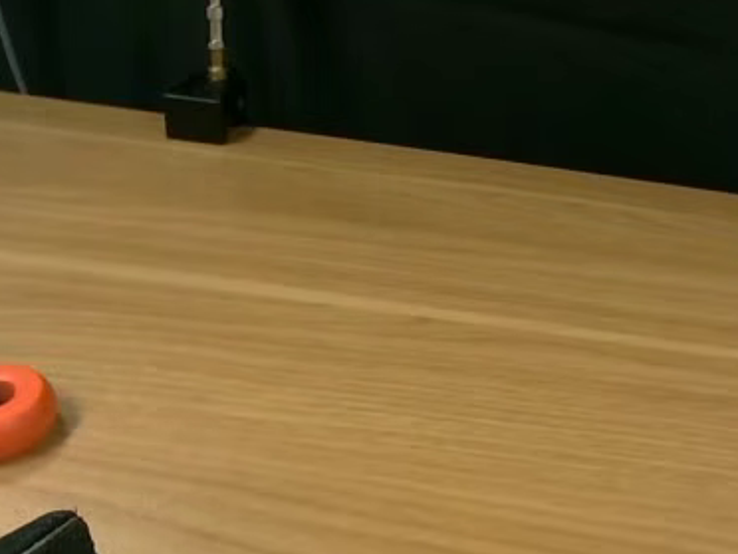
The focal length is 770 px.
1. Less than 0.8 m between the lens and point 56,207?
yes
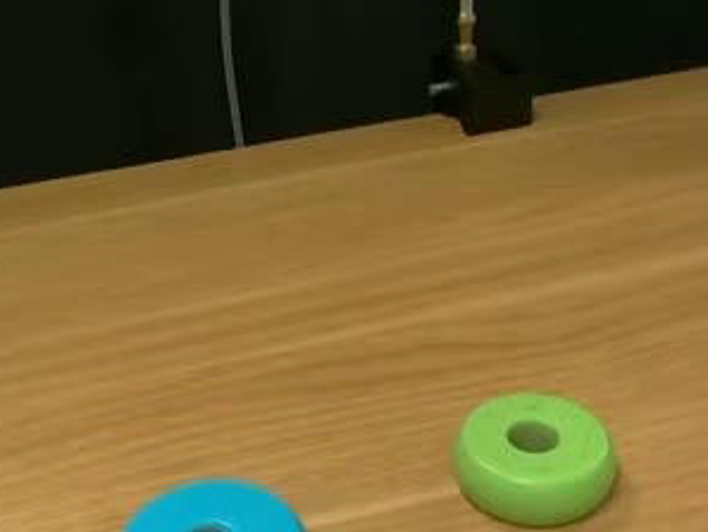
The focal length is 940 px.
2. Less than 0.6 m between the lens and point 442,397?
yes
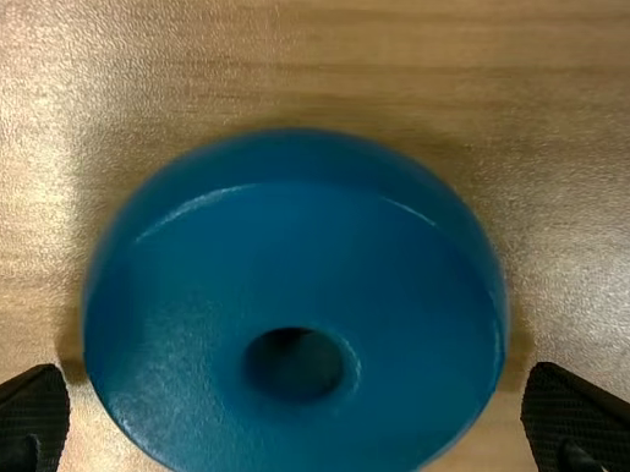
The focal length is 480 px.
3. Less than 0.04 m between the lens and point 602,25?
no
